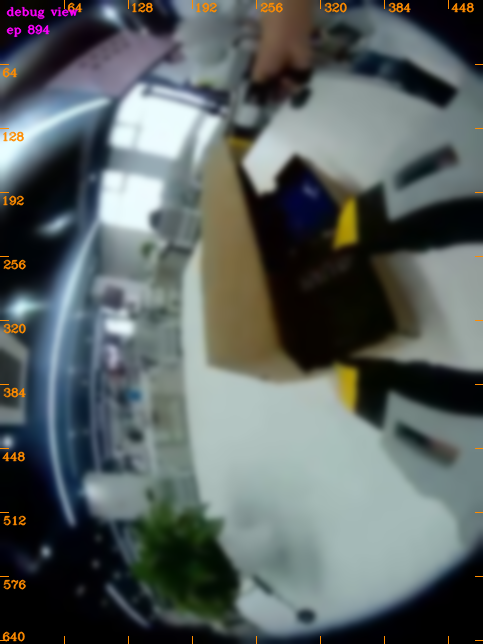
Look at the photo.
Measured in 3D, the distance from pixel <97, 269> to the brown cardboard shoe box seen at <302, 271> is 23.3 feet.
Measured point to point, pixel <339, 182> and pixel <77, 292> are 19.1 feet apart.
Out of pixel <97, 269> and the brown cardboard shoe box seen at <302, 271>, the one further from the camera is pixel <97, 269>.
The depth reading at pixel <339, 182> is 0.9 feet.
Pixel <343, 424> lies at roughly 0.8 feet from the camera.
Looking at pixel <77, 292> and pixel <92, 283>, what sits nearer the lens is pixel <77, 292>.
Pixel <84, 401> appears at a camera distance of 13.5 feet.
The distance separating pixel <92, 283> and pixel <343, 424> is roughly 22.7 feet.
